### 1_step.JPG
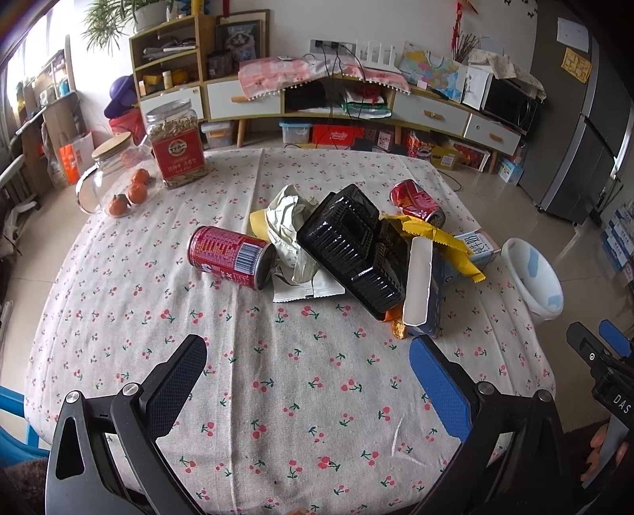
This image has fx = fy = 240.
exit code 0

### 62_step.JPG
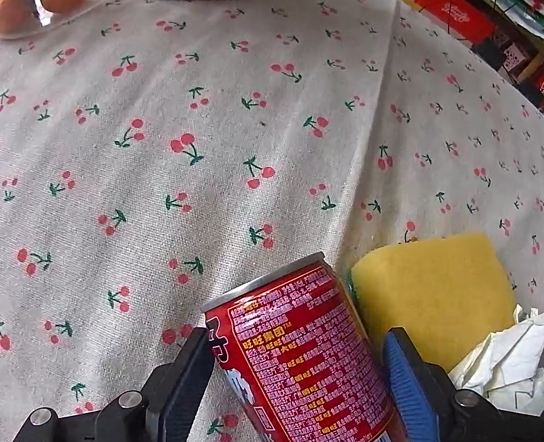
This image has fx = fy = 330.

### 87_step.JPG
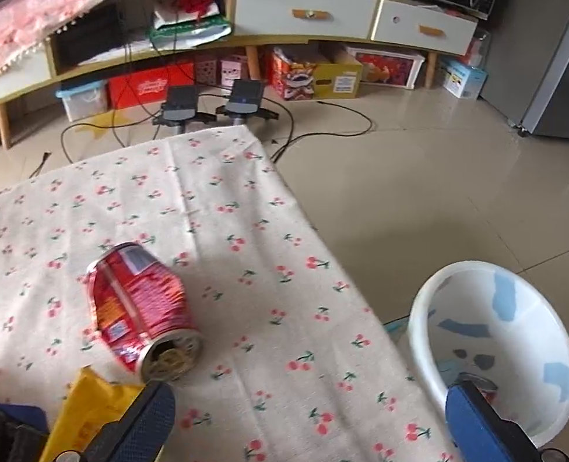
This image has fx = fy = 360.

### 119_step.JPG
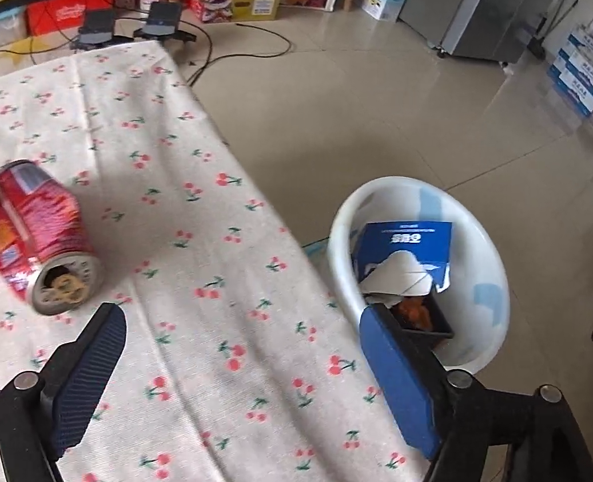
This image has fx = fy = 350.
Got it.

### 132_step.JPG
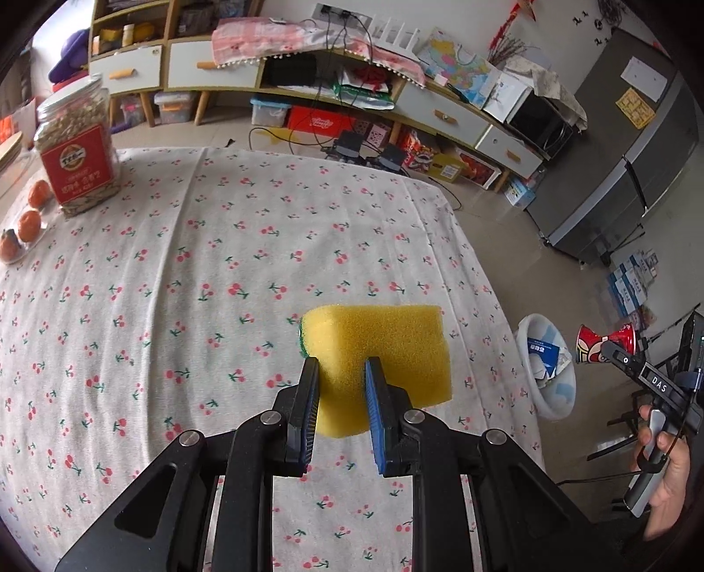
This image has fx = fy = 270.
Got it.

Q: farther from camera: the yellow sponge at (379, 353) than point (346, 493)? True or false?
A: False.
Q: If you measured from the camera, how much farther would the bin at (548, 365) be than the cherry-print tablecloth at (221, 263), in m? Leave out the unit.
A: 0.120
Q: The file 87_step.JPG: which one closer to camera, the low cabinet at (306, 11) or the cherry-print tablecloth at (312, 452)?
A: cherry-print tablecloth
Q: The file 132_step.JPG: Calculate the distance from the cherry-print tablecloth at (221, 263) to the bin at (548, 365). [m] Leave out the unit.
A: 0.493
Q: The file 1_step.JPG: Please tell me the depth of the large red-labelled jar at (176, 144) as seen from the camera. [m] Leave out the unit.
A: 0.321
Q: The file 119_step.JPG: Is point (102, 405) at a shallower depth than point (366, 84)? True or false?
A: True.
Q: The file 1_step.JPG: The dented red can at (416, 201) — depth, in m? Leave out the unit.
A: 0.333
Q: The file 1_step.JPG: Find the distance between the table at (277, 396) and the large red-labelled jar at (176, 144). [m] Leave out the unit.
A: 0.392
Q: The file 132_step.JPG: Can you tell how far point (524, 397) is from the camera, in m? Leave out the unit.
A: 0.268
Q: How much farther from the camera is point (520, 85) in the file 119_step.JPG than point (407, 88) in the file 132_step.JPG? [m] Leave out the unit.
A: 0.840
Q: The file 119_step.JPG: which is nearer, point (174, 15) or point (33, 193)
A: point (33, 193)
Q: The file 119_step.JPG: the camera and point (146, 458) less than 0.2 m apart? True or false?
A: True.
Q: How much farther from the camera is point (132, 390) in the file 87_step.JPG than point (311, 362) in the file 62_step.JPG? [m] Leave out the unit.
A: 0.097
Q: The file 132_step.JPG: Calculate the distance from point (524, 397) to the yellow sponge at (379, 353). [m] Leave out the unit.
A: 0.277
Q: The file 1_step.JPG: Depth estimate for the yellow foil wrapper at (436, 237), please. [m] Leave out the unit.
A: 0.212
